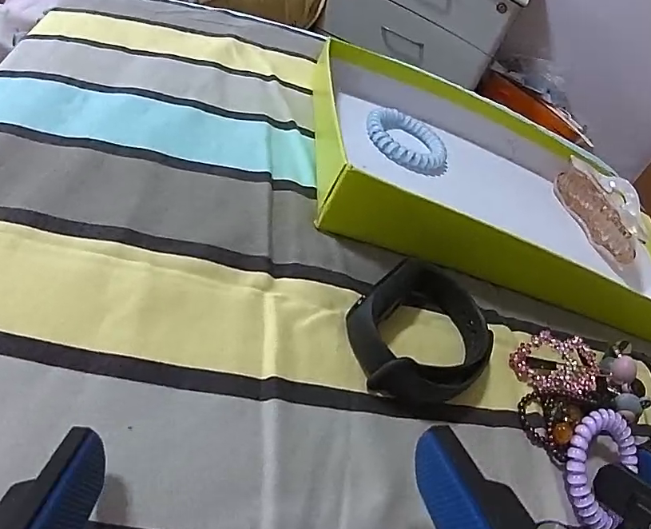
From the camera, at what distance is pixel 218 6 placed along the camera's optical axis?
2.383 feet

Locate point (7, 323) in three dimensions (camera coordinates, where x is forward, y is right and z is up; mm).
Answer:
(127, -97, -17)

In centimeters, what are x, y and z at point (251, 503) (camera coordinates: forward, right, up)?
(12.4, -1.9, -6.7)

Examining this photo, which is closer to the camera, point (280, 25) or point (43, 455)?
point (43, 455)

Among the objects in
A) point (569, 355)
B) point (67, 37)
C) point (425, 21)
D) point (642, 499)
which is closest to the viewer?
point (642, 499)

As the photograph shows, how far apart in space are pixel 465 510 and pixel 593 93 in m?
1.548

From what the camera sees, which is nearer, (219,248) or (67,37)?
(219,248)

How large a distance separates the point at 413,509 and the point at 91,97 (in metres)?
0.229

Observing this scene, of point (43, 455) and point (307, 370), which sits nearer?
point (43, 455)

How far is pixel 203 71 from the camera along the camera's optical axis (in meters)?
0.266

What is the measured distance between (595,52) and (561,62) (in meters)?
0.117

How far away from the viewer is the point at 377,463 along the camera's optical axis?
149 mm

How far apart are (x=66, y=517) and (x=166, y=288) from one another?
92mm

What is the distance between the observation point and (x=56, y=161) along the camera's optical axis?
0.583ft

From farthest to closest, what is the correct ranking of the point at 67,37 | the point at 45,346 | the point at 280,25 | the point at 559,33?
the point at 559,33, the point at 280,25, the point at 67,37, the point at 45,346

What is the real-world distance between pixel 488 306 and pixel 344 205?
0.086 m

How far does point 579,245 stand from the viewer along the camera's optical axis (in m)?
0.312

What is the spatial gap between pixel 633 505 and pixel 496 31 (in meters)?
0.984

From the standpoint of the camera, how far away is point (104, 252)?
0.159m

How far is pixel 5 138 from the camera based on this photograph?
17.5cm

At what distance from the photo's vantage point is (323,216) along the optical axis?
0.205m

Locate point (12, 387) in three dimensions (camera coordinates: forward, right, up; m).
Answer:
(0.116, -0.088, -0.034)

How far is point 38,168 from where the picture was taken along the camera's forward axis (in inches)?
6.74
